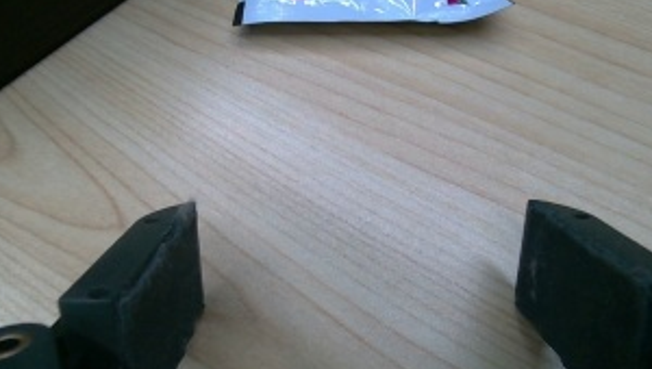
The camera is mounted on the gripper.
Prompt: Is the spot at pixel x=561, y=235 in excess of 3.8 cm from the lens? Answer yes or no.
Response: Yes.

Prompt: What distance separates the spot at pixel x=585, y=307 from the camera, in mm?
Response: The spot at pixel x=585, y=307 appears at a camera distance of 71 mm.

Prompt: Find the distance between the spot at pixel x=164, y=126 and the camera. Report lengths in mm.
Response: The range from the camera to the spot at pixel x=164, y=126 is 129 mm.

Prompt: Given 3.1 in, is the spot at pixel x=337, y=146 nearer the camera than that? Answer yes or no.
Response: No.

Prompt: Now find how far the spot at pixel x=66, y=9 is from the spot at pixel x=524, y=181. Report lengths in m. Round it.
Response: The distance from the spot at pixel x=524, y=181 to the spot at pixel x=66, y=9 is 0.14 m.

